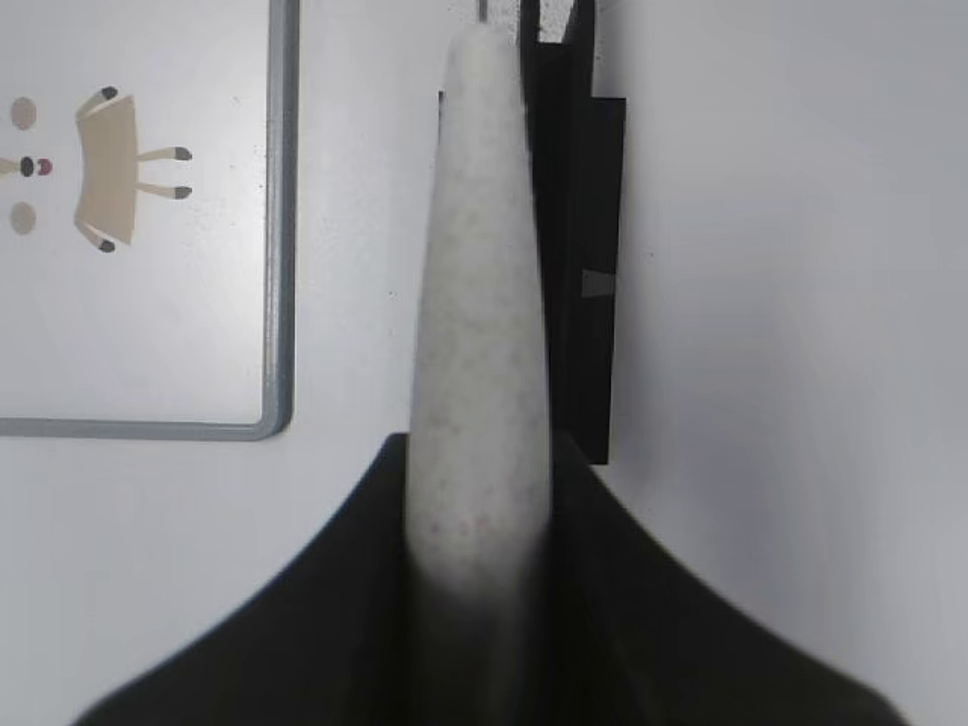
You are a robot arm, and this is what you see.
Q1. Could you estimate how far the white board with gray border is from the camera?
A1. 0.311 m

